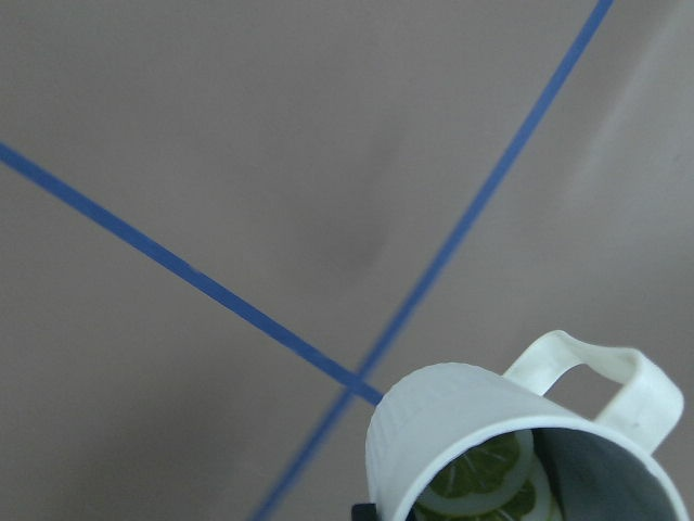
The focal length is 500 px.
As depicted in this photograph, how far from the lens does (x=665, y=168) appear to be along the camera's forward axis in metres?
0.398

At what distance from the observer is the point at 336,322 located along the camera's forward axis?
34.3 centimetres

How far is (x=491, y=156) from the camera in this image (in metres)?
0.367

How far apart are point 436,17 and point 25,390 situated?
363mm

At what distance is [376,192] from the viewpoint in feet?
1.145

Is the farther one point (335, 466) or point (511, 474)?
point (335, 466)

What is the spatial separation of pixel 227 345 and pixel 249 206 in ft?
0.300

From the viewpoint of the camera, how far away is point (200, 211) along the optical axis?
32.4 cm

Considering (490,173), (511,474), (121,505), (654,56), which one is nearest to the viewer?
(511,474)

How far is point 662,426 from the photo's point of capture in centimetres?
19.6

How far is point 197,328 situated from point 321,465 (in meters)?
0.124

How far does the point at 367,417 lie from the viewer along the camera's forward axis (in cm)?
34.7

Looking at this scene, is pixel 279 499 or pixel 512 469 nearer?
pixel 512 469

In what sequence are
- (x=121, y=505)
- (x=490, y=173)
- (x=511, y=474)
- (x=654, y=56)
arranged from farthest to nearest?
(x=654, y=56)
(x=490, y=173)
(x=121, y=505)
(x=511, y=474)

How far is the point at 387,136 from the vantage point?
35.1 cm

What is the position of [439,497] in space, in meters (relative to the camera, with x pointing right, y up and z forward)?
(0.035, -0.090, 0.194)

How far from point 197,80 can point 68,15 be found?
84 millimetres

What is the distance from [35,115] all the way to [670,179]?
456mm

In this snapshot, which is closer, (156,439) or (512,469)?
(512,469)

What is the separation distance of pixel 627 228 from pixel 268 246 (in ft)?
0.905

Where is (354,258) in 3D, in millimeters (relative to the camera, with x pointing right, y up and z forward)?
(4, 3, 345)

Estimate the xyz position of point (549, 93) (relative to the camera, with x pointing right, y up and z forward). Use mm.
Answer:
(150, 126, 376)

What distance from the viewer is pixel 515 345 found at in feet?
1.218
